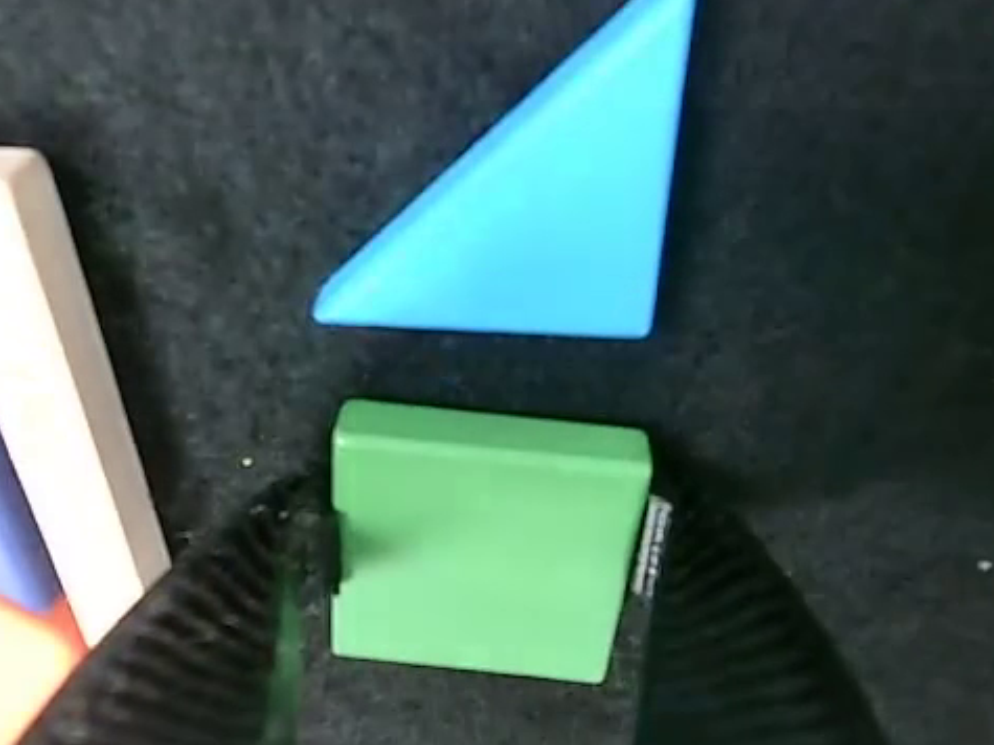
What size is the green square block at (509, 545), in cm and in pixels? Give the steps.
Real size ≈ 3.5 cm
Endpoints: (342, 527), (629, 558)
Size in pixels = √((629 − 342)² + (558 − 527)²) = 289 px
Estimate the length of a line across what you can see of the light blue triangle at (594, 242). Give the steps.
Real size ≈ 2.4 cm
Endpoints: (491, 130), (654, 307)
Size in pixels = √((654 − 491)² + (307 − 130)²) = 241 px
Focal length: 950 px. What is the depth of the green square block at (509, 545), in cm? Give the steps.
Depth = focal length × real size / size in pixels = 950 × 3.5 / 289 = 11.5 cm
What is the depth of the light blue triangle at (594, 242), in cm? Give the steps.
Depth = focal length × real size / size in pixels = 950 × 2.4 / 241 = 9.5 cm
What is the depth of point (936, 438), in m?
0.107
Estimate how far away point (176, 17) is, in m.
0.086
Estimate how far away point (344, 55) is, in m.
0.086
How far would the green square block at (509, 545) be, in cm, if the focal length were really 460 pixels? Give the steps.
Depth = focal length × real size / size in pixels = 460 × 3.5 / 289 = 5.6 cm
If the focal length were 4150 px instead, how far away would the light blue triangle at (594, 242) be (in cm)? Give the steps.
Depth = focal length × real size / size in pixels = 4150 × 2.4 / 241 = 41.3 cm
